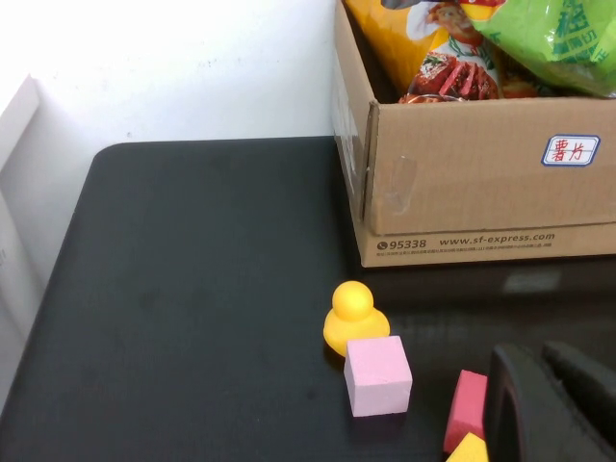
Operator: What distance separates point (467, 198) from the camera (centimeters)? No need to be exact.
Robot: 43 cm
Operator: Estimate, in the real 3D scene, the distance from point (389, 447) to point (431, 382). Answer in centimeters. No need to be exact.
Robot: 6 cm
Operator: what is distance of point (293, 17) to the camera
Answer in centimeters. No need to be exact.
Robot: 56 cm
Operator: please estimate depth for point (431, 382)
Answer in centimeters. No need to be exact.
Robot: 40 cm
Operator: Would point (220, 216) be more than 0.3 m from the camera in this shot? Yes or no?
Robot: yes
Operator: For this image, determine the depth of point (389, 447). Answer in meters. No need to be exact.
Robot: 0.36 m
